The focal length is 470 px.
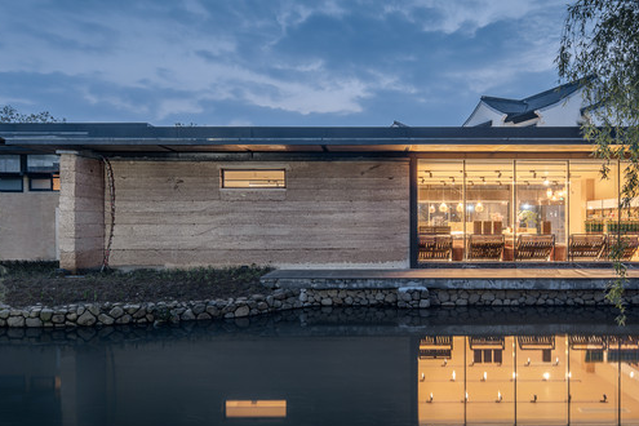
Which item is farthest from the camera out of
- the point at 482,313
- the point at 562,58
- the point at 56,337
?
the point at 482,313

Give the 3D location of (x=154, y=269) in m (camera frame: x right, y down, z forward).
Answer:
(-4.08, 1.39, 11.27)

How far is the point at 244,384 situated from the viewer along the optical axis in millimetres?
5131

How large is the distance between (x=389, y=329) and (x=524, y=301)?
11.9 feet

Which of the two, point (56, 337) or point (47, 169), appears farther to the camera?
point (47, 169)

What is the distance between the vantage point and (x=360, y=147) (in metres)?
10.9

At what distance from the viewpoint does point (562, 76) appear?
375 centimetres

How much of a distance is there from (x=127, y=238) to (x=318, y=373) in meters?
7.66

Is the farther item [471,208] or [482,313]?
[471,208]

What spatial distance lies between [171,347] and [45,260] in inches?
335

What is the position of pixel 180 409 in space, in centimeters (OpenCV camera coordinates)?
(-136, 192, 442)

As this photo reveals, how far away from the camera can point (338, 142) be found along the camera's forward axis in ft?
34.3

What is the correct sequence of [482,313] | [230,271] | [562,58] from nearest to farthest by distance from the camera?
1. [562,58]
2. [482,313]
3. [230,271]

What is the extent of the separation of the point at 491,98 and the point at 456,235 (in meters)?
15.9

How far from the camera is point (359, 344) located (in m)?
6.87

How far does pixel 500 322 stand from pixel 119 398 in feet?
20.9

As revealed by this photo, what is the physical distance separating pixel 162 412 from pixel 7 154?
11.9 metres

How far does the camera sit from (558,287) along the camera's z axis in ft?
31.7

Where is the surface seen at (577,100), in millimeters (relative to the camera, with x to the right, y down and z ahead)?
(10506, -4593, 20158)

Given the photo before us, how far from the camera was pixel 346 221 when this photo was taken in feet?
38.4

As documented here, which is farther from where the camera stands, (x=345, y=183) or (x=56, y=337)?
(x=345, y=183)

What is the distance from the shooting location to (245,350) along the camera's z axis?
253 inches

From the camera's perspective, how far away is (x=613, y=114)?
3.63 m
